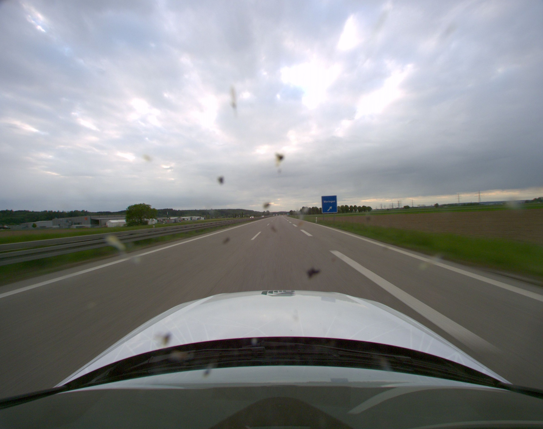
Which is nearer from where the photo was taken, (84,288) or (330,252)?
(84,288)

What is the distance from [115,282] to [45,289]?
4.21 ft

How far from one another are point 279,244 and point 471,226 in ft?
101

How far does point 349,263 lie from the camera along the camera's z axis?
6295 millimetres

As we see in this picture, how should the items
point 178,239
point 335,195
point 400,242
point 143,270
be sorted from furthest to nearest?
point 335,195
point 178,239
point 400,242
point 143,270

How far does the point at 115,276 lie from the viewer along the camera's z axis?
17.7 ft

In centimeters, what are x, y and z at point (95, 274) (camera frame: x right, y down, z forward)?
(-490, 165, 554)

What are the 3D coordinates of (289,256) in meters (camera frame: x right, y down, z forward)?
(0.53, 1.55, 7.35)

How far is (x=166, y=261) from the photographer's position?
6960 millimetres

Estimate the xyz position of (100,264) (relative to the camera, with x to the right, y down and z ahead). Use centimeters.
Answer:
(-593, 170, 689)

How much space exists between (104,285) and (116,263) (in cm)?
268

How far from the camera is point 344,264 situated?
6127mm

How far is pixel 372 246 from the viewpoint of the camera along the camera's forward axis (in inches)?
366

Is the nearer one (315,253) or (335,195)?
(315,253)

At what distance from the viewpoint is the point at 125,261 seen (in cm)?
712

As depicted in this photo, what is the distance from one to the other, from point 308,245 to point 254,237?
491 centimetres

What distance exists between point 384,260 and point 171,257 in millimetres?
7503

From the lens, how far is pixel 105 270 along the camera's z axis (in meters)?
5.94

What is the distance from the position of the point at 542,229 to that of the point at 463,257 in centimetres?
2649

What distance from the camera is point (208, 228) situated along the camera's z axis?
21581mm

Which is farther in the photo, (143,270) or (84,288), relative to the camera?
(143,270)

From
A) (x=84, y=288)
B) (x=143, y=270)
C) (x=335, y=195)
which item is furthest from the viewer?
(x=335, y=195)

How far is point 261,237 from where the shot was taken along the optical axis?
45.7ft
